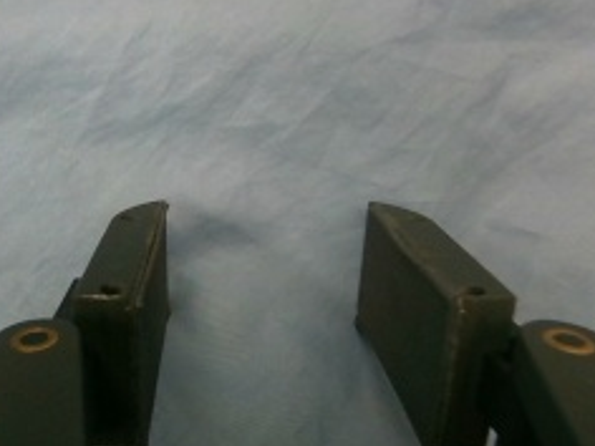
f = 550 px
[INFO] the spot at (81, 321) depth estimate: 68mm
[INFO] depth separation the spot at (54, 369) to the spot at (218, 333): 54mm
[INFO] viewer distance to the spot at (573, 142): 129mm
